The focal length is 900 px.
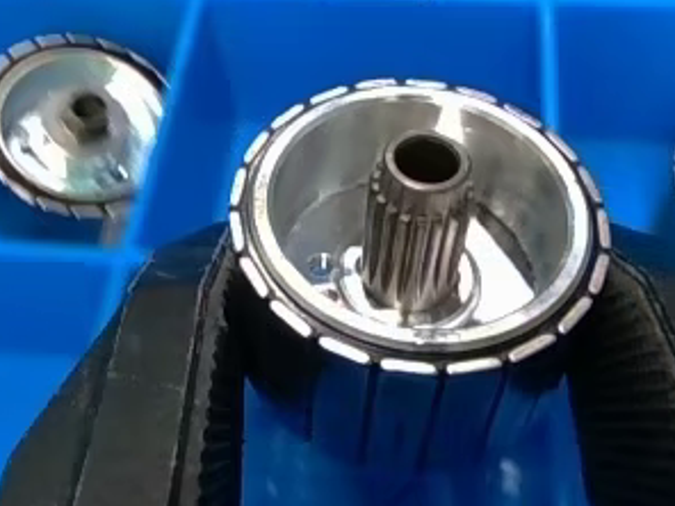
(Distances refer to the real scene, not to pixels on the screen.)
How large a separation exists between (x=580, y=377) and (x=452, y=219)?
0.02m

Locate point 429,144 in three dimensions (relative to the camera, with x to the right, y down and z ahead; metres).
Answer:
(0.008, -0.010, 0.082)

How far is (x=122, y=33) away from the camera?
144 mm

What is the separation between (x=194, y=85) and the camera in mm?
137

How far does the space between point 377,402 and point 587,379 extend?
0.075 feet

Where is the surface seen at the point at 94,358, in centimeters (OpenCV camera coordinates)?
(-2.0, 0.8, 7.2)

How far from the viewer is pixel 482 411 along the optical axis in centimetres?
8.2

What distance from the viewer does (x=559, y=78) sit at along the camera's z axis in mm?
142

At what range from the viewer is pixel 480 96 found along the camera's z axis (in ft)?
0.29

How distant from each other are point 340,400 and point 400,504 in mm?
43

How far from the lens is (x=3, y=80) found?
0.14 meters

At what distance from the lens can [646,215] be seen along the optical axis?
5.80 inches

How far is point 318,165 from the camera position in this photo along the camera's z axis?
89 mm

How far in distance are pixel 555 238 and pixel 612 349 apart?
1.1 cm

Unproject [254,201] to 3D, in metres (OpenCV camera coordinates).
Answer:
(-0.008, -0.005, 0.083)

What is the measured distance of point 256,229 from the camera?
0.08m

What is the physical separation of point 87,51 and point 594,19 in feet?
0.26

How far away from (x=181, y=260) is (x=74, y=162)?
0.06 metres
